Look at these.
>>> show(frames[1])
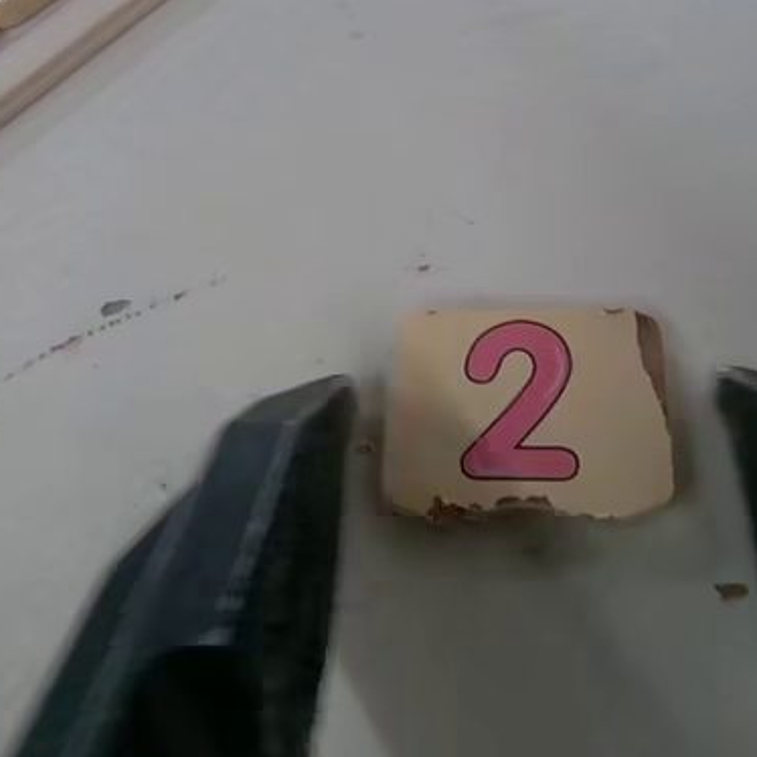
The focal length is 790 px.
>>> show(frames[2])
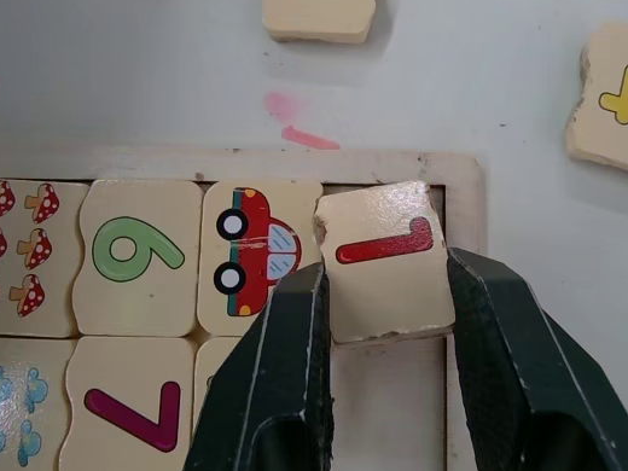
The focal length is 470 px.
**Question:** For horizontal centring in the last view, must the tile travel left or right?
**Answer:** Right.

